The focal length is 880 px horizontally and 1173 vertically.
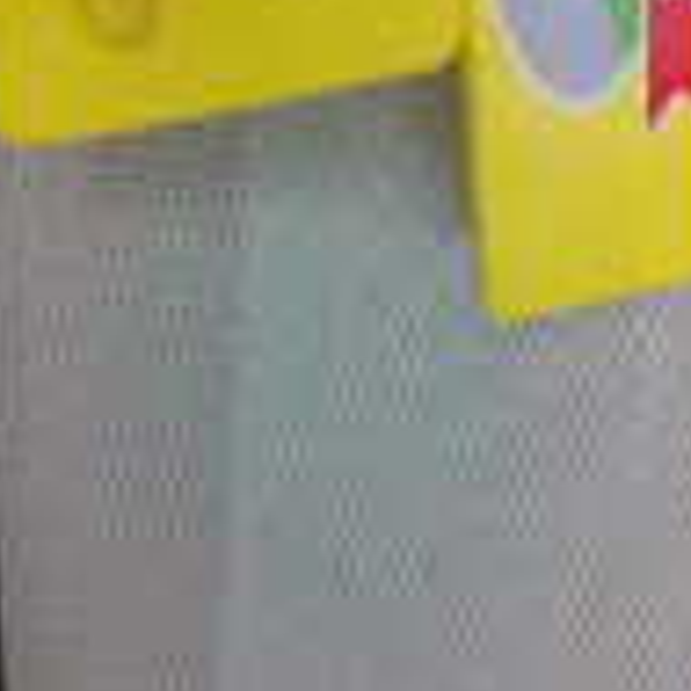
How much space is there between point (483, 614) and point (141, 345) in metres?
0.066

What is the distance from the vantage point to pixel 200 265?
126 mm

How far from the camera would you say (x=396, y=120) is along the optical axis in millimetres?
122

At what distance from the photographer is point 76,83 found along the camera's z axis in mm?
83

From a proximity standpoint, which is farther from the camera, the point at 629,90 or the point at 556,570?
the point at 556,570

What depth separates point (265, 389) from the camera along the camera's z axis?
0.436 feet

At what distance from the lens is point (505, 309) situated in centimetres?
11.1

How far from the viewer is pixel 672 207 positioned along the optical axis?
0.357 ft

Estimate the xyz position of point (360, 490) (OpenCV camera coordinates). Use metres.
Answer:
(0.002, 0.017, 0.140)

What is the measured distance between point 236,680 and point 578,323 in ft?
0.233

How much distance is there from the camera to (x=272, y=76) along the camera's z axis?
0.087 meters

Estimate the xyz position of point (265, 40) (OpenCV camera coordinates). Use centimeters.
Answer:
(-0.8, -2.2, 8.5)

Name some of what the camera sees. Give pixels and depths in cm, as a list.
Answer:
- red label [680,47]: 10.3 cm

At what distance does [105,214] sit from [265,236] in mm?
22

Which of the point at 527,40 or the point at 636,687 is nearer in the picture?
the point at 527,40

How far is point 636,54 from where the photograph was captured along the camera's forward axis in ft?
0.337

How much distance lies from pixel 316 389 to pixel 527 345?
0.032 metres
